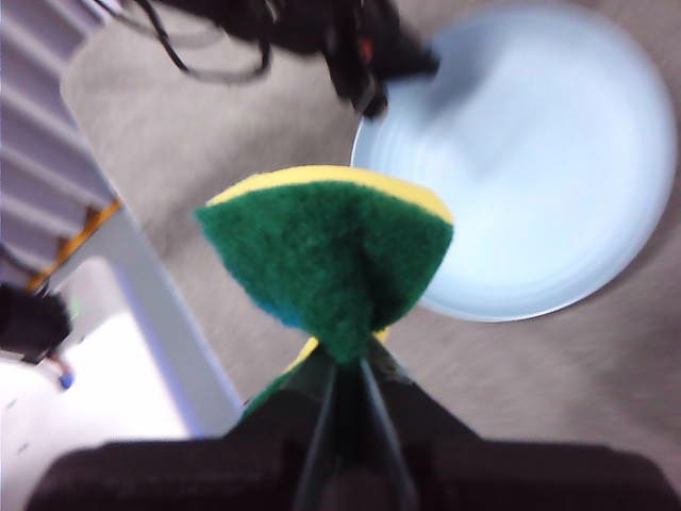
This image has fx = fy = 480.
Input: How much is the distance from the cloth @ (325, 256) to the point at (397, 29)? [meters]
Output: approx. 0.284 m
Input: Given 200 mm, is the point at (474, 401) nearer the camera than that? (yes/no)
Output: no
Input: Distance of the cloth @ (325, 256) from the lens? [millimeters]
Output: approx. 106 mm
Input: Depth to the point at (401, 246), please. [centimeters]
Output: approx. 11.3 cm
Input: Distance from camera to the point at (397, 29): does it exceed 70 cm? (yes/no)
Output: no
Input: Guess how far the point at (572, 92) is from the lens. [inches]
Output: approx. 13.8 in
